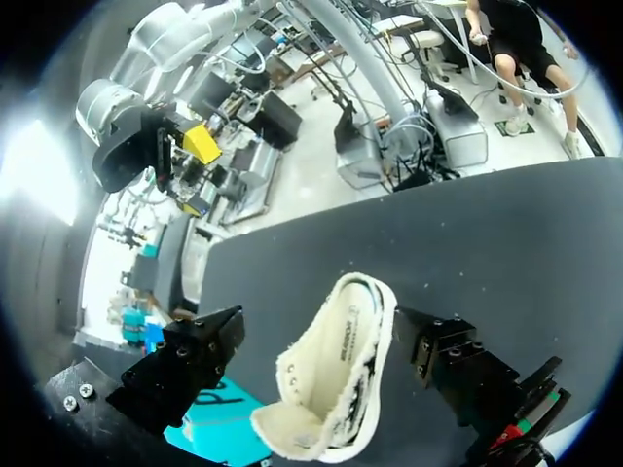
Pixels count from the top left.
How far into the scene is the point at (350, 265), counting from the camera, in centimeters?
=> approximately 28.6 cm
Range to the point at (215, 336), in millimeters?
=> approximately 69 mm
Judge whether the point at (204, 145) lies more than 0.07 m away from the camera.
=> yes
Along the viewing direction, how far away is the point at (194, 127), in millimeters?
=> approximately 146 mm
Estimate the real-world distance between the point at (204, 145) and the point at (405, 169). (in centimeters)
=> approximately 102.4 cm
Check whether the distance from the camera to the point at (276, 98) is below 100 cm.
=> no
